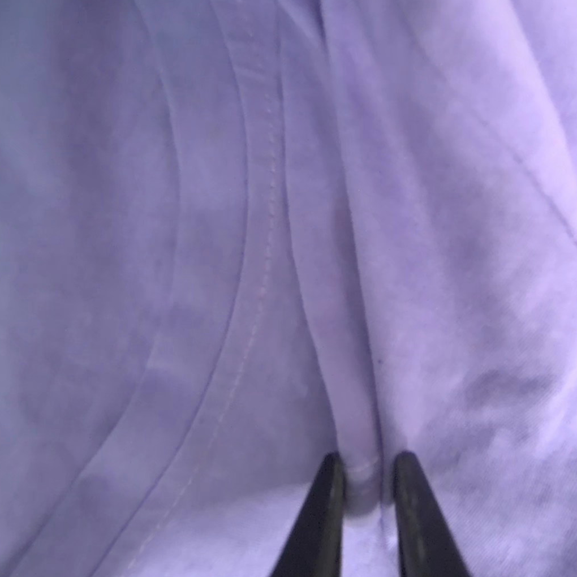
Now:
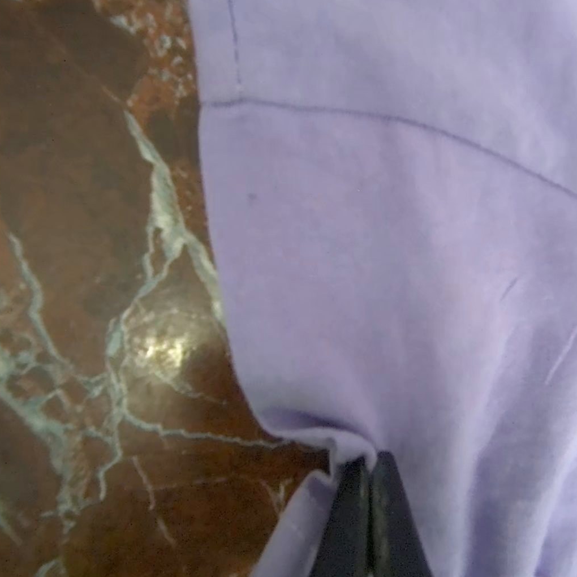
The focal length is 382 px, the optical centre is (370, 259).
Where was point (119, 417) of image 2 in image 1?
out of view
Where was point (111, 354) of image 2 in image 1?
out of view
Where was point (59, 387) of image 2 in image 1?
out of view
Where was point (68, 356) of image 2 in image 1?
out of view
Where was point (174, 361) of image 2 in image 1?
out of view
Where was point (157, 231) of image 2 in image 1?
out of view
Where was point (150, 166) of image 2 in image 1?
out of view
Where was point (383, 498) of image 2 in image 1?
on the gripper
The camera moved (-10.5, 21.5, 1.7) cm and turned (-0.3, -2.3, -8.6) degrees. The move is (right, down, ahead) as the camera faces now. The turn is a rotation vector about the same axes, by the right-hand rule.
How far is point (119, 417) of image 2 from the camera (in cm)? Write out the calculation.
Match in image 1: out of view, so can't triangulate
Estimated depth ~ 8.5 cm
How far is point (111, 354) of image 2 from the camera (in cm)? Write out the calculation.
Match in image 1: out of view, so can't triangulate
Estimated depth ~ 8.3 cm
